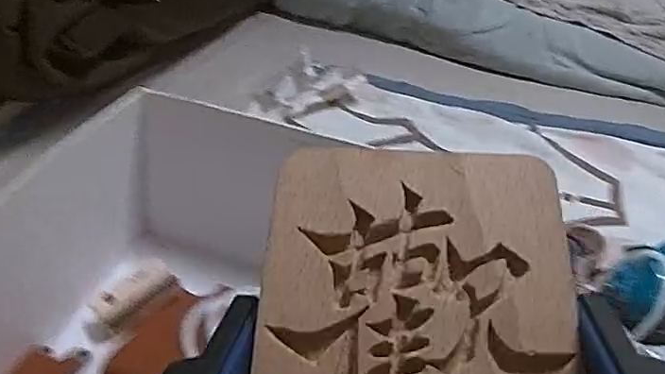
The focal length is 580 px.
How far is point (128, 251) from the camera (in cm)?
37.0
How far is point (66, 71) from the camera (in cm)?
46.4
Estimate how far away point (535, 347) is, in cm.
10.3
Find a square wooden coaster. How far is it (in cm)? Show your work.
Location: (416, 361)
Opposite edges: (259, 319), (575, 328)
Size in pixels = √((575 - 259)² + (328 - 319)²) = 316 px
Actual size ≈ 6.0 cm
Depth = focal length · actual size / size in pixels = 580 · 6.0 / 316 = 11.0 cm
